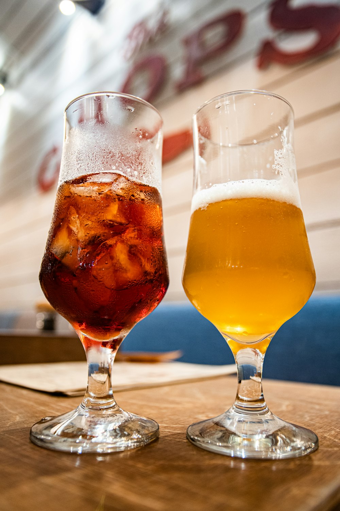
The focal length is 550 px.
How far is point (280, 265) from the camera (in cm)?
28.4
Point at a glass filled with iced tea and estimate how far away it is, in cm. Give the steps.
Position in the image: (104, 258)
Endpoints: (94, 450), (115, 92)
Span in pixels = √((115 − 94)² + (450 − 92)²) = 359 px
Physical span ≈ 18.7 cm
Depth = focal length × physical span / span in pixels = 550 × 18.7 / 359 = 28.6 cm
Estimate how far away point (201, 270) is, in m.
0.30
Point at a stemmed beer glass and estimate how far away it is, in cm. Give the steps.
Position in the image: (249, 259)
Endpoints: (243, 93), (254, 455)
Span in pixels = √((254 − 243)² + (455 − 93)²) = 362 px
Physical span ≈ 19.4 cm
Depth = focal length × physical span / span in pixels = 550 × 19.4 / 362 = 29.5 cm
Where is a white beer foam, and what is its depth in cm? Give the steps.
Position in the image: (247, 192)
Endpoints: (193, 196), (297, 189)
Span in pixels = √((297 − 193)² + (196 − 189)²) = 104 px
Physical span ≈ 5.7 cm
Depth = focal length × physical span / span in pixels = 550 × 5.7 / 104 = 30.1 cm
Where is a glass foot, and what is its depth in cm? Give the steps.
Position in the image: (253, 436)
Endpoints: (186, 430), (318, 441)
Span in pixels = √((318 − 186)² + (441 − 430)²) = 132 px
Physical span ≈ 6.2 cm
Depth = focal length × physical span / span in pixels = 550 × 6.2 / 132 = 25.8 cm
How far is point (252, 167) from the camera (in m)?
0.30
